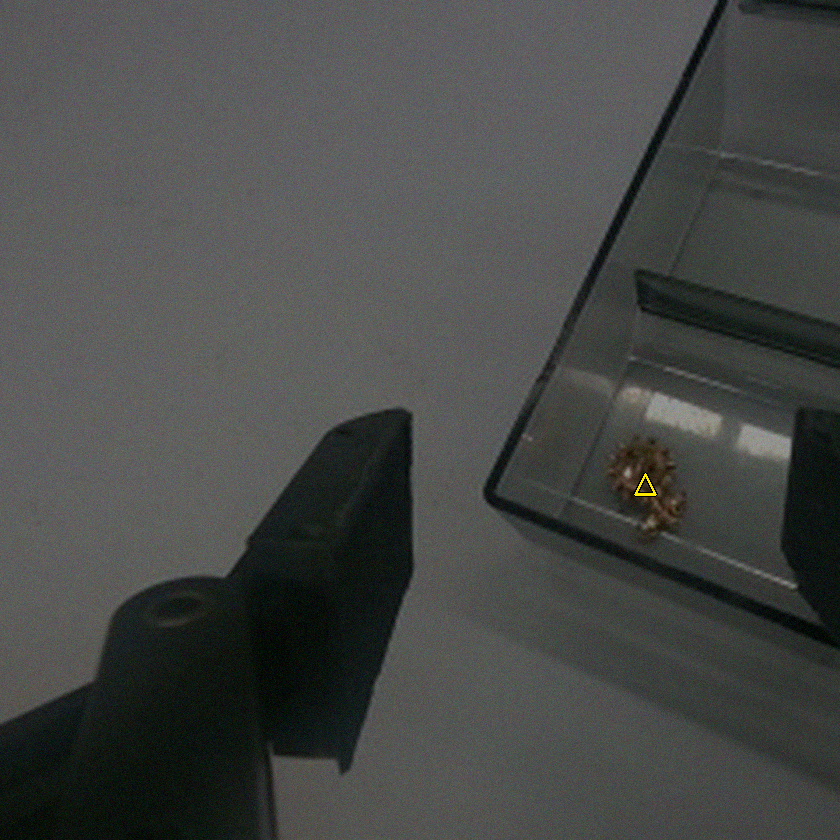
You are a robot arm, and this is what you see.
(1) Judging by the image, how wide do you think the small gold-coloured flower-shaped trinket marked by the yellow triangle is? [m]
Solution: ~0.012 metres
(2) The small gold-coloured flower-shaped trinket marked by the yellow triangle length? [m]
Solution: ~0.019 metres
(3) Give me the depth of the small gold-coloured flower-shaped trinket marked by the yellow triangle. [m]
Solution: ~0.164 metres
